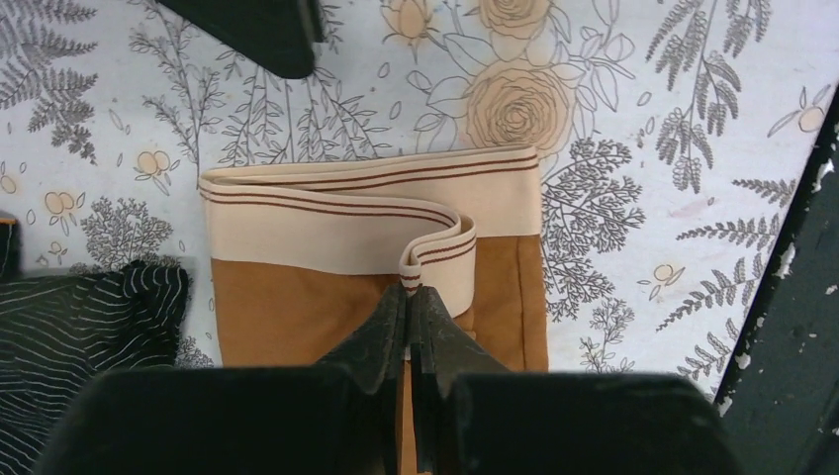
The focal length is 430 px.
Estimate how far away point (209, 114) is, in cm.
18.1
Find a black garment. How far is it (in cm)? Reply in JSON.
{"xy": [88, 324], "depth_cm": 20.1}
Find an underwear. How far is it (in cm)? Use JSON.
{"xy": [327, 232], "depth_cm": 18.2}
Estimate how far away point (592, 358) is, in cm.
19.7
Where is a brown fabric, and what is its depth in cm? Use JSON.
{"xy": [289, 309], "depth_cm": 19.6}
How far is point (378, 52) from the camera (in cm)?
16.3
